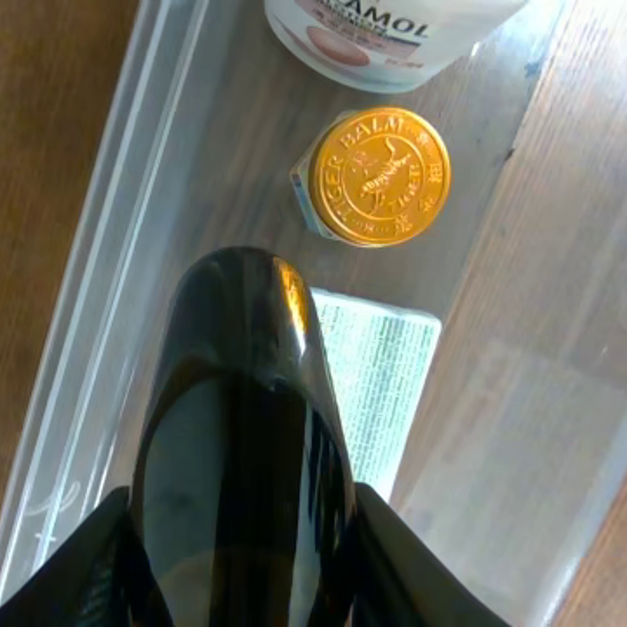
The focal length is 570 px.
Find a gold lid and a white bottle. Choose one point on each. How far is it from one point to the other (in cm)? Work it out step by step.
Gold lid: pixel (378, 185), depth ≈ 15.9 cm
White bottle: pixel (378, 44), depth ≈ 14.2 cm
Offset in the image plane ≈ 3.2 cm
Depth offset = 15.9 - 14.2 = 1.7 cm
Distance = √(offset in the image plane² + depth offset²) = √(3.2² + 1.7²) = 3.6 cm
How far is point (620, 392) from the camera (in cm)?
23.0
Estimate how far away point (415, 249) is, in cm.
21.9
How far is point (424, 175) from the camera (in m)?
0.16
